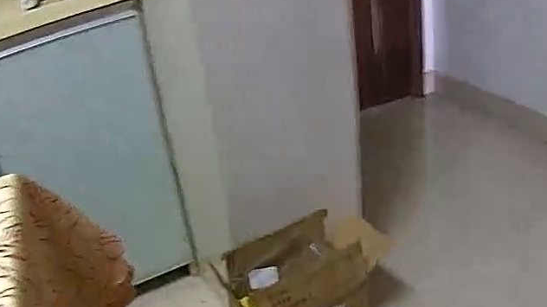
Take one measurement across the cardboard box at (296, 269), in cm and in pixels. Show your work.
Physical size ≈ 31.0 cm
Edges: (222, 271), (373, 267)
Size in the image = √((373 − 222)² + (271 − 267)²) = 151 px
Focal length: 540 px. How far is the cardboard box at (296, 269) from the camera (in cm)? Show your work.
Distance from the camera = focal length × physical size / size in the image = 540 × 31.0 / 151 = 110.9 cm
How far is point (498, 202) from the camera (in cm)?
152.3
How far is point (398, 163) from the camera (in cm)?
179.9
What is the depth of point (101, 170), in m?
1.176
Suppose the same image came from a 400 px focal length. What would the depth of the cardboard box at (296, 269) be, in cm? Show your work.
Distance from the camera = focal length × physical size / size in the image = 400 × 31.0 / 151 = 82.1 cm
